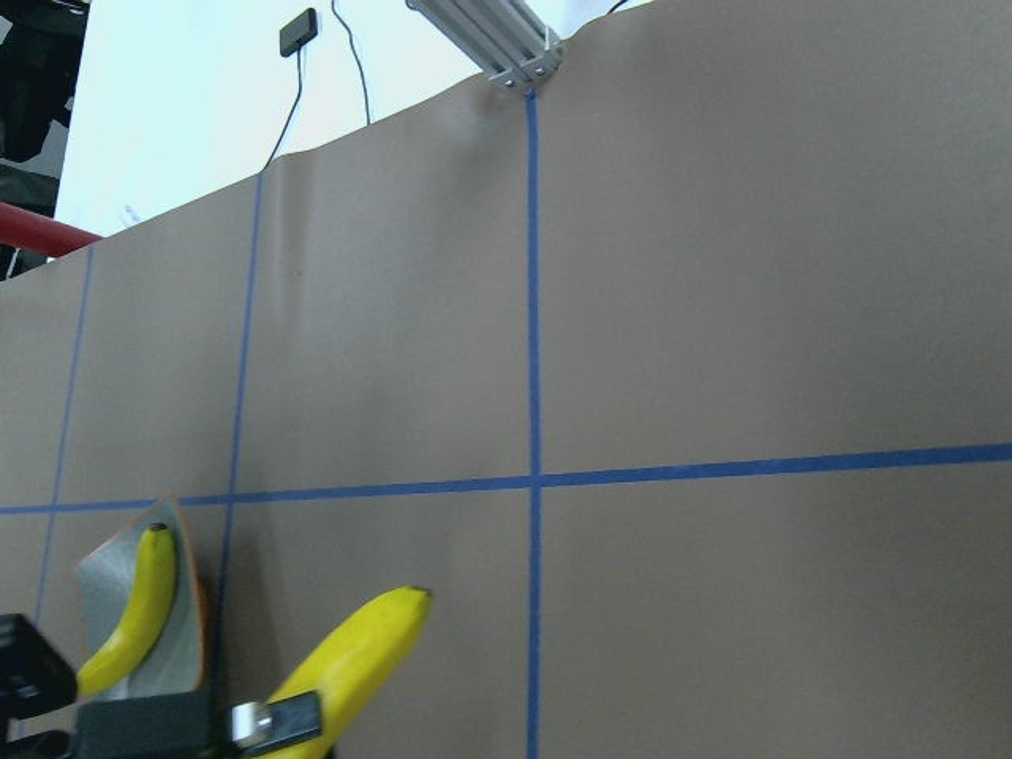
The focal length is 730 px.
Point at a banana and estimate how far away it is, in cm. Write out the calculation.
Pixel: (149, 604)
Edges: (102, 689), (173, 536)
Apparent span = sqrt((173 - 102)^2 + (689 - 536)^2) = 169 px
Actual span ≈ 16.5 cm
Depth = focal length * actual span / apparent span = 730 * 16.5 / 169 = 71.3 cm
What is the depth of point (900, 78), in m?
0.500
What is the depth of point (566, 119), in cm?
65.4
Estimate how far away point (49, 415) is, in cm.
109.6
